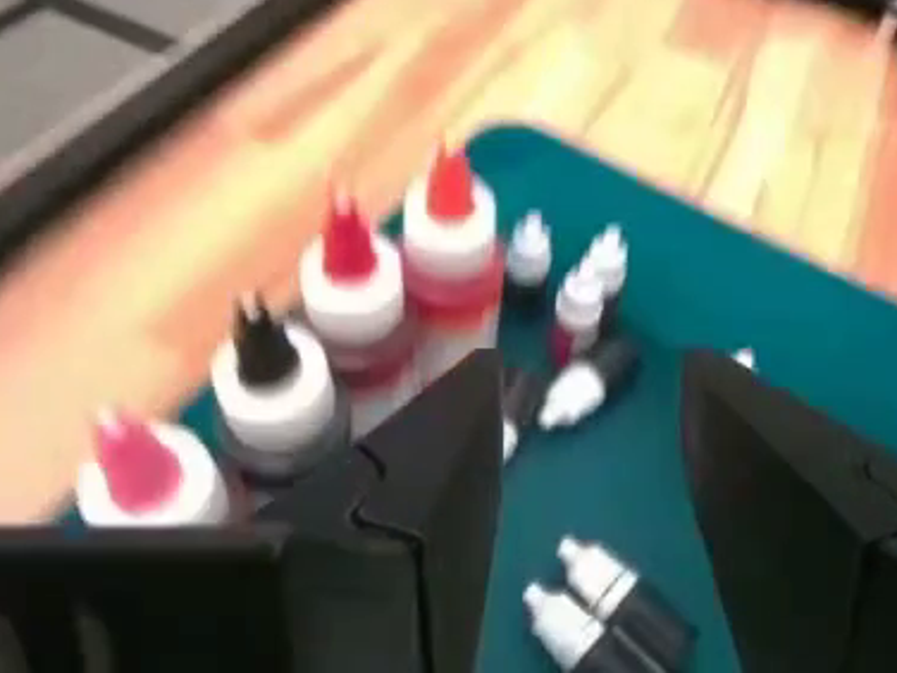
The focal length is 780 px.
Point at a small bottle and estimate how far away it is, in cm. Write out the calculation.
Location: (621, 597)
Edge pixels: (606, 624), (641, 579)
Size in the image = √((641 - 606)² + (624 - 579)²) = 57 px
Actual size ≈ 1.7 cm
Distance from the camera = focal length × actual size / size in the image = 780 × 1.7 / 57 = 23.3 cm
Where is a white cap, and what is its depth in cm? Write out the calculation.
Location: (530, 254)
Edge pixels: (528, 213), (528, 282)
Size in the image = 282 - 213 = 69 px
Actual size ≈ 2.7 cm
Distance from the camera = focal length × actual size / size in the image = 780 × 2.7 / 69 = 30.5 cm
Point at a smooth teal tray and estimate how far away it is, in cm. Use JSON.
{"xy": [721, 292], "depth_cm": 29.5}
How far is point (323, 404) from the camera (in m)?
0.191
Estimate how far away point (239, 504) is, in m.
0.184
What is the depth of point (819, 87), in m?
0.460
